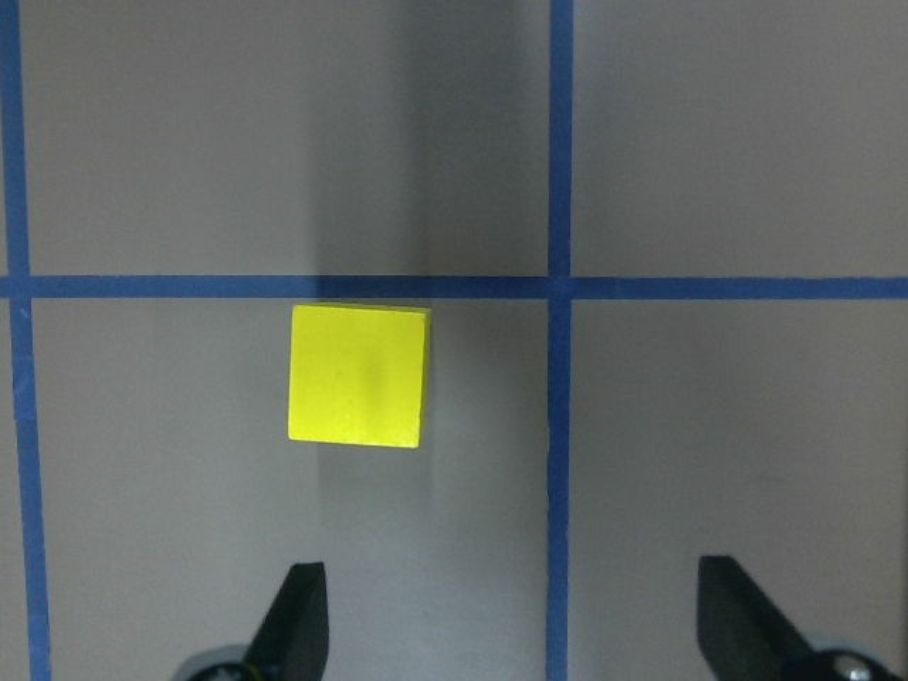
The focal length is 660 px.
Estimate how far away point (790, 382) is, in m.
0.29
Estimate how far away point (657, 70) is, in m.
0.28
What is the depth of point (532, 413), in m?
0.29
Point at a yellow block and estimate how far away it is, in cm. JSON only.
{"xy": [358, 355], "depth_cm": 24.4}
